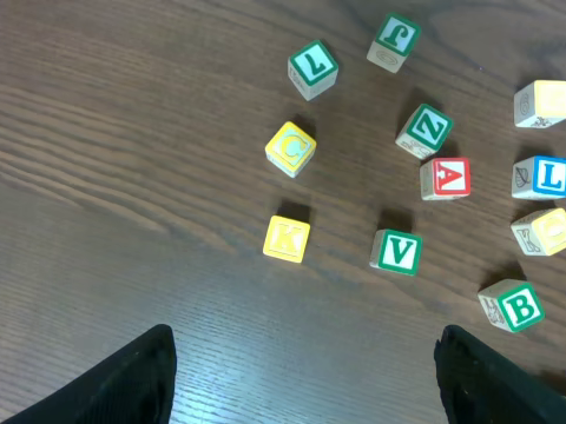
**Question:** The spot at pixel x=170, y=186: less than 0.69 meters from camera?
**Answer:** yes

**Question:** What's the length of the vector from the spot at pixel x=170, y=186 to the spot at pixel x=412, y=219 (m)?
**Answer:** About 0.205 meters.

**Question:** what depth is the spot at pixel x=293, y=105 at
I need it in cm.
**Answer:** I'd estimate 33.0 centimeters.

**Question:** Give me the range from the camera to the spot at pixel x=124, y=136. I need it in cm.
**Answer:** Somewhere near 33.0 centimeters.

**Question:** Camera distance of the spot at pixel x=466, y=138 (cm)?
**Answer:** I'd say 32.4 centimeters.

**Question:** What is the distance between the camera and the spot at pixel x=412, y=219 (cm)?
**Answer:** The spot at pixel x=412, y=219 sits about 31.9 centimeters away.

